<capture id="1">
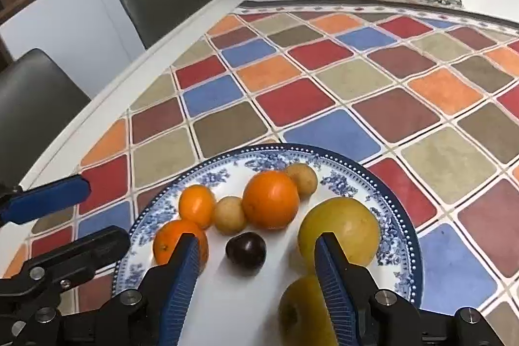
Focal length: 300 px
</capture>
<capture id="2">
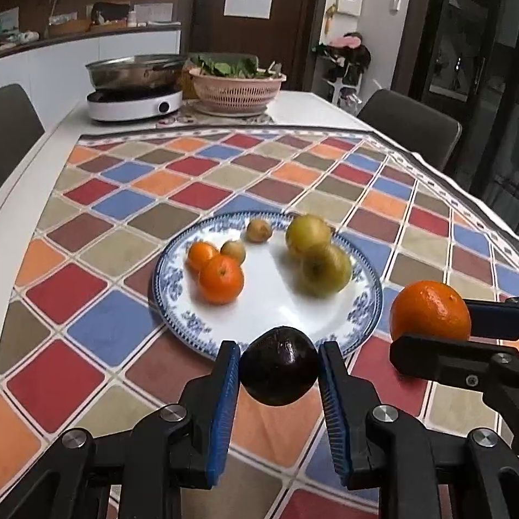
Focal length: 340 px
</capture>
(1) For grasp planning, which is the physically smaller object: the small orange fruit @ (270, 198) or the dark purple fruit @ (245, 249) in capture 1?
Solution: the dark purple fruit
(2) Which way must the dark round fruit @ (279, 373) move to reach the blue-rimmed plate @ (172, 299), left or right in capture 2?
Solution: left
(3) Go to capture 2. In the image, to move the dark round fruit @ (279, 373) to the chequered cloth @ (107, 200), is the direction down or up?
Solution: up
